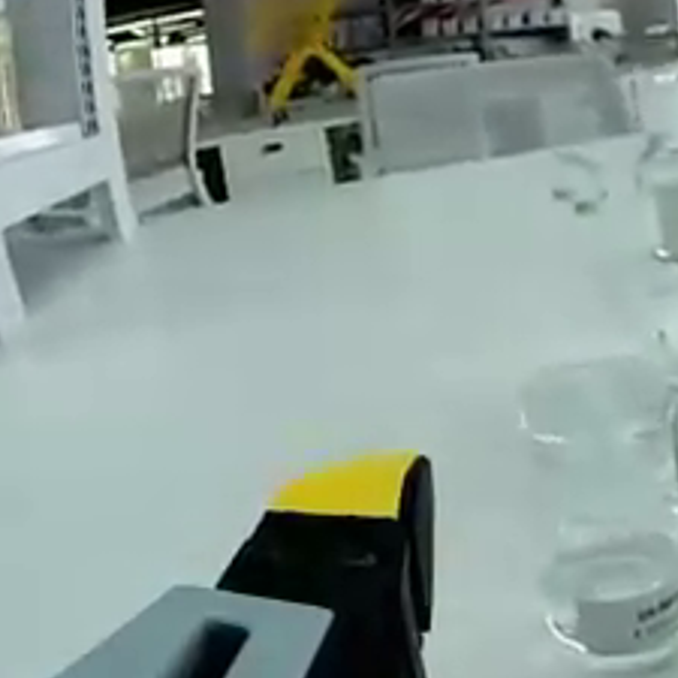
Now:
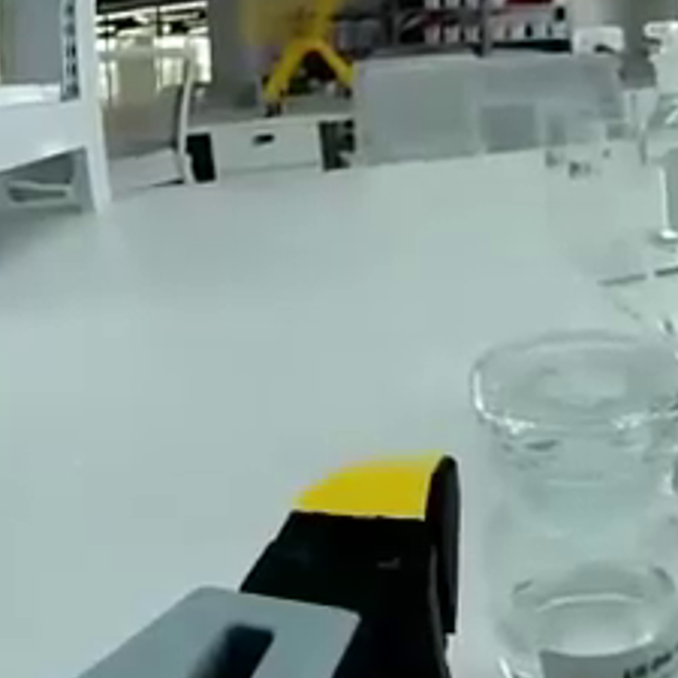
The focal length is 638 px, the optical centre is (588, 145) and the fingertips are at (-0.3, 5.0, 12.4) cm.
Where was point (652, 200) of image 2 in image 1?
[646, 226]
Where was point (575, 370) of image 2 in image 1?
[593, 388]
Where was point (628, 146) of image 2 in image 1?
[631, 178]
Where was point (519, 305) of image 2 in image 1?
[533, 313]
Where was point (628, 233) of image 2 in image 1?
[626, 254]
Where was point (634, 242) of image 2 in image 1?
[631, 262]
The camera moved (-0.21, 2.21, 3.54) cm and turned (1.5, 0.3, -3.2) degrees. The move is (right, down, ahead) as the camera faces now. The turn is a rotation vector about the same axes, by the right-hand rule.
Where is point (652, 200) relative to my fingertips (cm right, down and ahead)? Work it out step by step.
In image 1: (646, 226)
Lens distortion: small
Without the rotation = (646, 226) rotated by (-1.5, -0.3, 3.2) degrees = (638, 246)
Disparity in y = 246 - 200 = 46 px
Pixels from centre = 246 - 145 = 101 px
Depth = (focal length · move down - pixels from centre · move ahead) / disparity = (638 · 2.21 - 101 · 3.54) / 46 = (1409.98 - 357.54) / 46 = 1052.44 / 46 = 22.9 cm
Right of the camera = (x - centre x) · depth / focal length = (652 - 588) · 22.9 / 638 = 2.3 cm
Down from the camera = (y - centre y) · depth / focal length = (200 - 145) · 22.9 / 638 = 2.0 cm
Offset = (right, down, depth) - fingertips = (2.3, 2.0, 22.9) - (-0.3, 5.0, 12.4) = (2.6, -3.0, 10.5) cm
Between the fingers? no
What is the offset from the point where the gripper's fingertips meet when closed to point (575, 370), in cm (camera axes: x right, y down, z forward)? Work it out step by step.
In image 1: (593, 388)
Lens distortion: too large to triangulate
Depth by eye ≈ 11.0 cm
Right of the camera ≈ -0.2 cm
Down from the camera ≈ 4.1 cm
Offset = (right, down, depth) - fingertips = (-0.2, 4.1, 11.0) - (-0.3, 5.0, 12.4) = (0.1, -0.9, -1.4) cm
Between the fingers? yes
